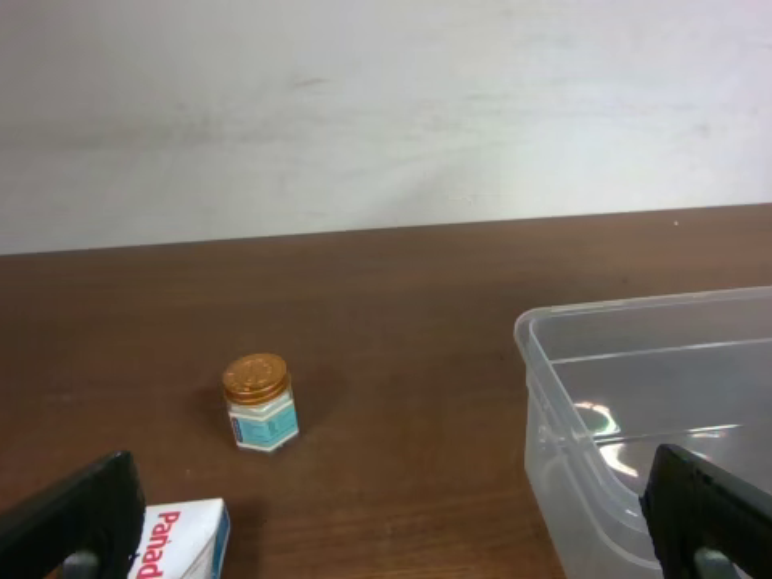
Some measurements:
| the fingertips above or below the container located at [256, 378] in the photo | below |
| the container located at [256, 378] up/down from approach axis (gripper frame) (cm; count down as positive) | 11.0 |
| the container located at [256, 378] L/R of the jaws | left |
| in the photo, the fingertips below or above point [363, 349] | below |
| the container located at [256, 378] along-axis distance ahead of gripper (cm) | 18.3 |
